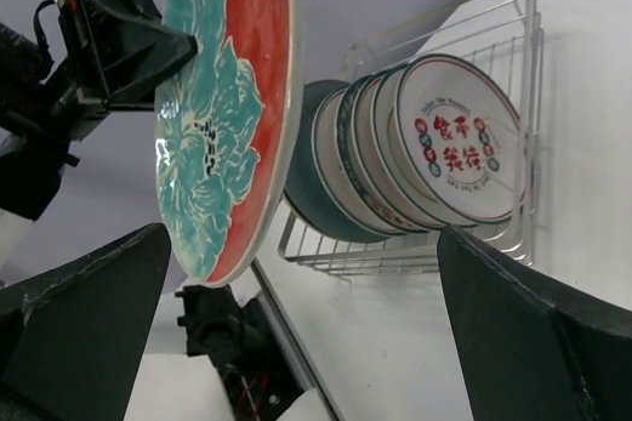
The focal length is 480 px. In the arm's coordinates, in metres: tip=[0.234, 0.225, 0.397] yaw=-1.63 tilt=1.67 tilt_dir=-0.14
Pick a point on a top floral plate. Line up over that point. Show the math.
Top floral plate: pixel (227, 113)
Spot straight below the gripper: below the picture
Gap right in the picture ≈ -0.065 m
Gap up in the picture ≈ 0.125 m
Picture right, in the arm's axes = (cos(yaw), sin(yaw)) = (cos(-1.63), sin(-1.63)) = (-0.059, -0.998)
Picture up, in the arm's axes = (-sin(yaw), cos(yaw)) = (0.998, -0.059)
Move = gap right × picture right + gap up × picture up = -0.065 × (-0.059, -0.998) + 0.125 × (0.998, -0.059) = (0.129, 0.057) m
Target = tip + move = (0.234, 0.225) + (0.129, 0.057) = (0.363, 0.282) m
Distance to move = √(0.129² + 0.057²) = 0.141 m
Lined up to begin with (within 0.02 m)? 0.141 ≥ 0.02, so no
